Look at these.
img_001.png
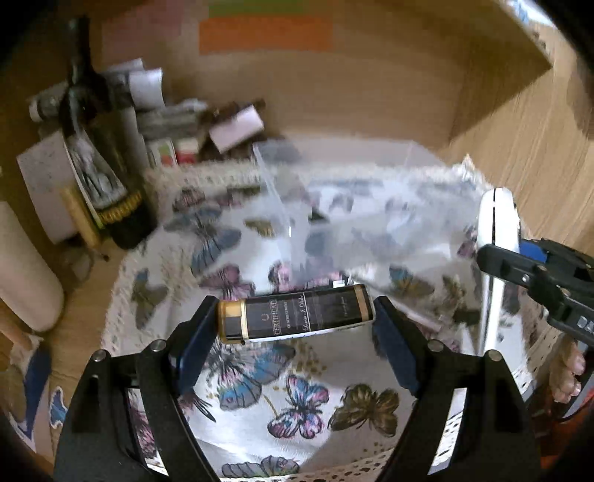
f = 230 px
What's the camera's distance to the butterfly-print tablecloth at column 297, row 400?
It's about 13.4 centimeters away.

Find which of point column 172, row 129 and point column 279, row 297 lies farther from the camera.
Point column 172, row 129 is farther.

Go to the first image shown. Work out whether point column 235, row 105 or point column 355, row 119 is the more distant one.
Point column 355, row 119 is the farther one.

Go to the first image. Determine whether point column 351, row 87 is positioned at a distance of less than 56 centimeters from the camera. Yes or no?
yes

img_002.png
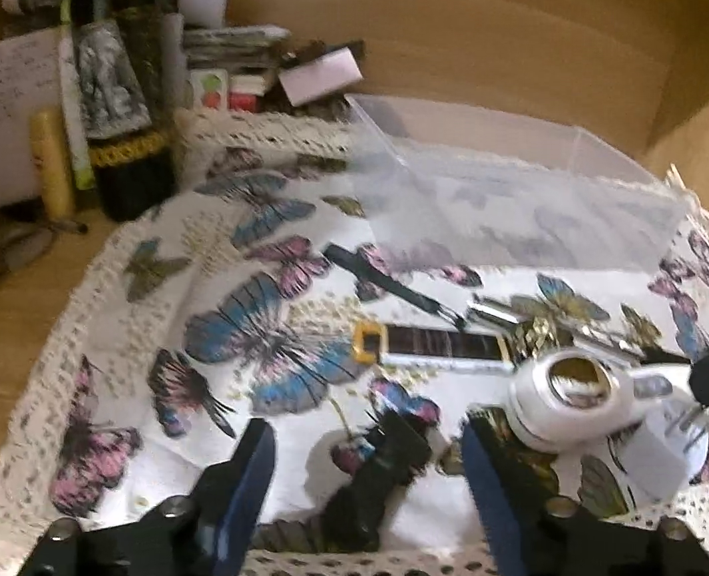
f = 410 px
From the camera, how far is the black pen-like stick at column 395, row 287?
Roughly 23.1 centimeters from the viewpoint.

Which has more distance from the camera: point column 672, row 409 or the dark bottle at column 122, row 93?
The dark bottle at column 122, row 93 is further away.

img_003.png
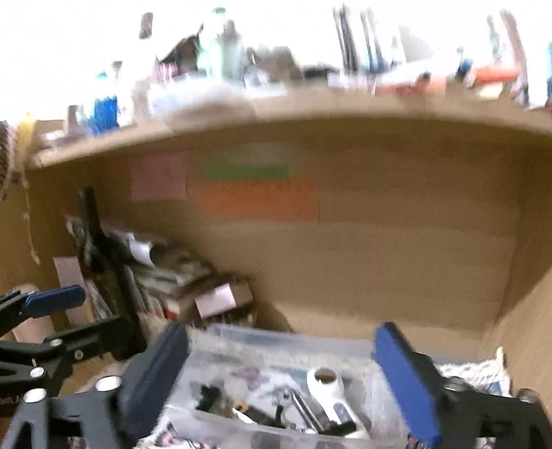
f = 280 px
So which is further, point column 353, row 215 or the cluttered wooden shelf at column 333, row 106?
Point column 353, row 215, I'd say.

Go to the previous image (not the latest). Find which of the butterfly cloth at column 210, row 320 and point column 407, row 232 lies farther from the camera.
It would be point column 407, row 232.

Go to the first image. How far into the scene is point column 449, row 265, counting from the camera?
Close to 23.3 centimeters.

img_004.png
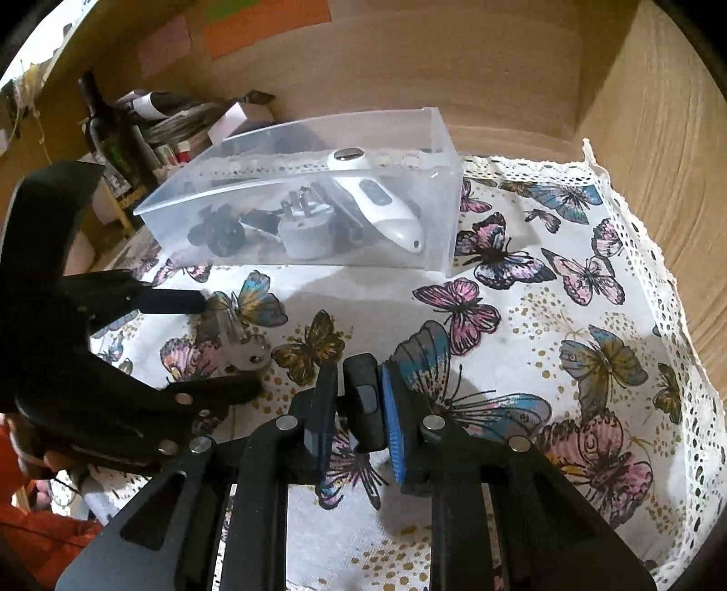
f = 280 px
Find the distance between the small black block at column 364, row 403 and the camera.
I'd estimate 10.3 centimeters.

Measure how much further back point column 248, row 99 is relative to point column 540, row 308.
14.4 centimeters, approximately.

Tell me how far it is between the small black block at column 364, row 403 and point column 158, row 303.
Around 15.3 centimeters, point to point.

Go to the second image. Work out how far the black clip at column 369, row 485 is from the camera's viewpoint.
Roughly 12.9 centimeters.

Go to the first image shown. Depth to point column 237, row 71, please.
I'd say 27.0 centimeters.

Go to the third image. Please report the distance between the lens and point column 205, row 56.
That's 33.1 centimeters.

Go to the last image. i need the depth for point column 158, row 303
Its depth is about 15.8 centimeters.

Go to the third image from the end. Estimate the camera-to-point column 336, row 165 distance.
Estimated at 35.8 centimeters.

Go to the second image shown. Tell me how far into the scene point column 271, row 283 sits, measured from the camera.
About 22.2 centimeters from the camera.

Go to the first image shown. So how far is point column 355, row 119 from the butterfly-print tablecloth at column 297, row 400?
That's roughly 42.0 centimeters.

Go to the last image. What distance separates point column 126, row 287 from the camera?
I'd say 14.1 centimeters.

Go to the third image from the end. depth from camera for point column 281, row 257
Close to 24.0 centimeters.

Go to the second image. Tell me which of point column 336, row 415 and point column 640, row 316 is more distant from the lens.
The farther one is point column 640, row 316.

